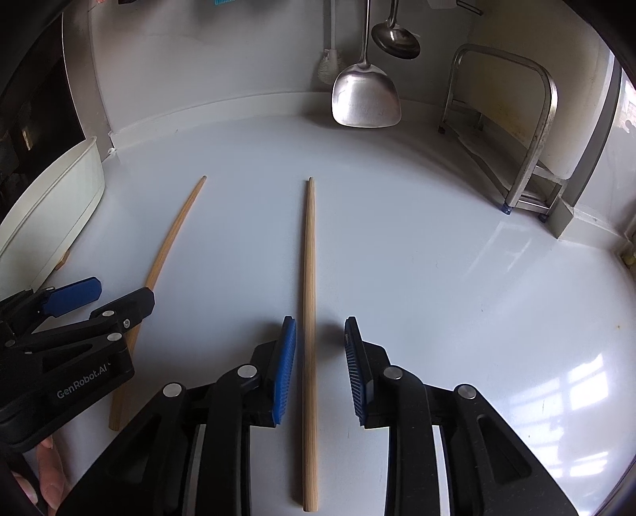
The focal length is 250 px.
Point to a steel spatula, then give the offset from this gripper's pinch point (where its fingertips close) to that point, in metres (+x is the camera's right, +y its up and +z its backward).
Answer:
(366,99), offset (0.061, 0.262, -0.130)

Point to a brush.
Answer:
(330, 60)

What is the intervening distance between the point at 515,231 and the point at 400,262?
147 mm

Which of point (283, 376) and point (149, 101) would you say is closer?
point (283, 376)

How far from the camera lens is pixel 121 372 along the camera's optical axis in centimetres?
6.9

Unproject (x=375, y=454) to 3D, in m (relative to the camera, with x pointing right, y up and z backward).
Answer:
(0.027, -0.088, -0.091)

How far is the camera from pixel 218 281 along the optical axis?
150 millimetres

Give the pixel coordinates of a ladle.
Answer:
(396, 40)

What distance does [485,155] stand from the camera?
0.234m

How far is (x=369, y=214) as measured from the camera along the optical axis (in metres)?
0.188

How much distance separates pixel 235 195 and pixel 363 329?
0.521 feet

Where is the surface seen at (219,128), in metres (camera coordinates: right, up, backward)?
(-0.160, 0.230, -0.322)

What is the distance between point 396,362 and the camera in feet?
0.392

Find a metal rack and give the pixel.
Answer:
(529,131)

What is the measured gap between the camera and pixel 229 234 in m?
0.175

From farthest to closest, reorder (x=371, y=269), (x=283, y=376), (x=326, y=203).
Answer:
(x=326, y=203)
(x=371, y=269)
(x=283, y=376)

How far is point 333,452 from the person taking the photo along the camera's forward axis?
92 millimetres

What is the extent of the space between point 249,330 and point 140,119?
1.679 feet

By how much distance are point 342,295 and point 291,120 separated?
31.2 cm

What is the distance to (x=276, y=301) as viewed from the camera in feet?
0.466

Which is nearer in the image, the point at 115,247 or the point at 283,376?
the point at 283,376
